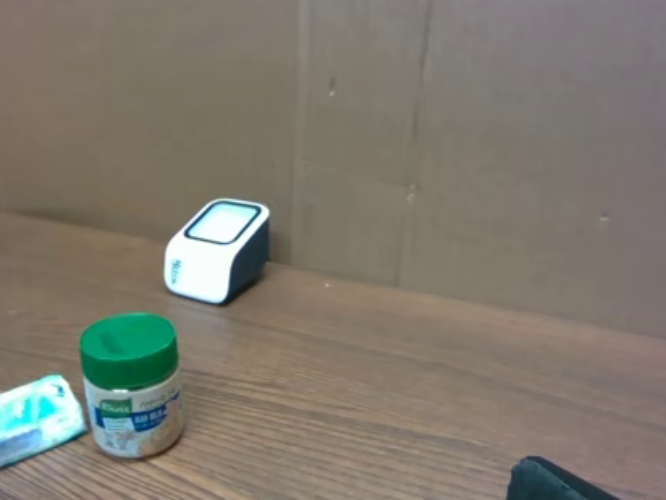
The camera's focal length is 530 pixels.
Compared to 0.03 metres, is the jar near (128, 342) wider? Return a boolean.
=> True
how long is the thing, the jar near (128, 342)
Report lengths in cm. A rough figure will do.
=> 10
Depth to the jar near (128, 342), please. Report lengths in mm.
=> 355
